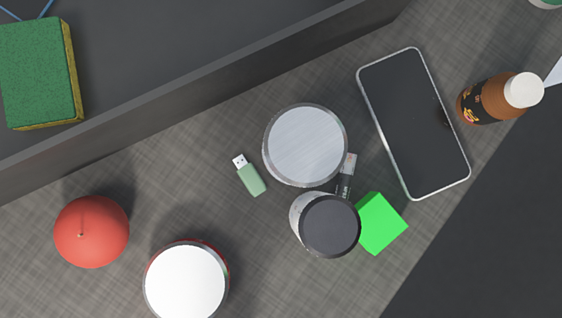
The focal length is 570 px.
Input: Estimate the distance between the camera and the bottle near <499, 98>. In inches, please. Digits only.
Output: 20.4
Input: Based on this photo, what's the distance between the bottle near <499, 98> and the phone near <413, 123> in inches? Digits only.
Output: 4.1
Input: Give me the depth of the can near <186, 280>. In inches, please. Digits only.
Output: 22.0
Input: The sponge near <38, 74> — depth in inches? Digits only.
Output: 22.1
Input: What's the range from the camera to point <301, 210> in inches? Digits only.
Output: 18.9
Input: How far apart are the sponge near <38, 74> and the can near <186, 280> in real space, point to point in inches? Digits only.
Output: 9.8
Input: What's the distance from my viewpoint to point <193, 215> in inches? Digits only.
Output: 23.5
